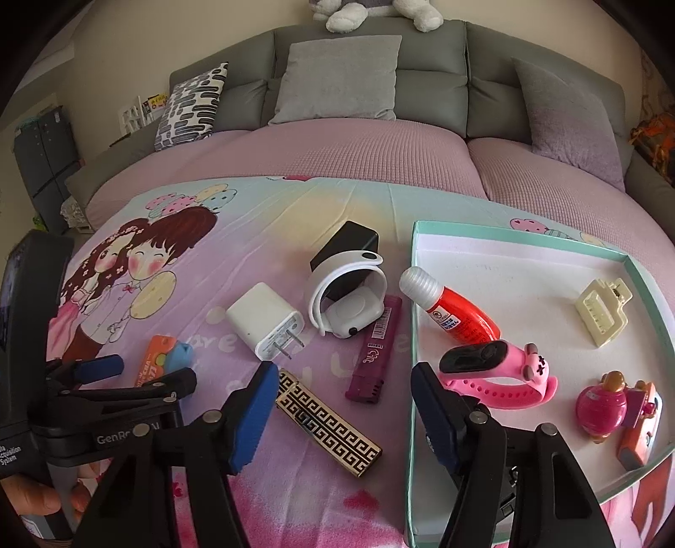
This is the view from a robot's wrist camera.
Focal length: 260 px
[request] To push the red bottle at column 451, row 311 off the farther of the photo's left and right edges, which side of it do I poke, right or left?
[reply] right
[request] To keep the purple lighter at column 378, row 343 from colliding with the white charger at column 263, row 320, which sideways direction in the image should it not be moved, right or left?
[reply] left
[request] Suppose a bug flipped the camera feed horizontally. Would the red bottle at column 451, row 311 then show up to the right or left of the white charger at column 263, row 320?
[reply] left
